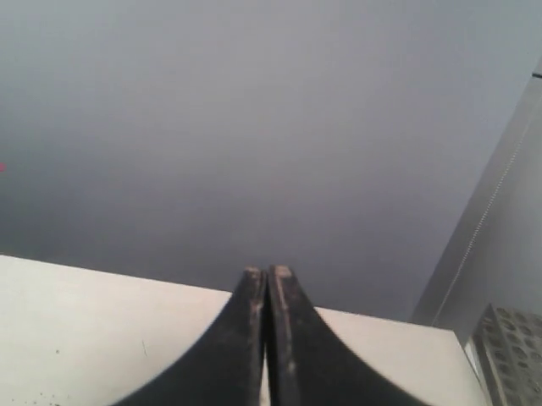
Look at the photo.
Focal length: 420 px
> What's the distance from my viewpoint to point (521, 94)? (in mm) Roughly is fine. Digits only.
803
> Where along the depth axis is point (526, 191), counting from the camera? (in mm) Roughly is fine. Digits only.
869
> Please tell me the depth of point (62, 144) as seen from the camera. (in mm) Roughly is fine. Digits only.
900
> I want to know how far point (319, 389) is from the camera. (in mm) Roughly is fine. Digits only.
62
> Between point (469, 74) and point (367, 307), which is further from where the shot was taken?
point (367, 307)
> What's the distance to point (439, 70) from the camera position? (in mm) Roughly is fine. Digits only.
795
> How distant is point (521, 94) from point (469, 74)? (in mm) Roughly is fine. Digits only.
109
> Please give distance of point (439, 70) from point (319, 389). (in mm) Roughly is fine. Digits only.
835
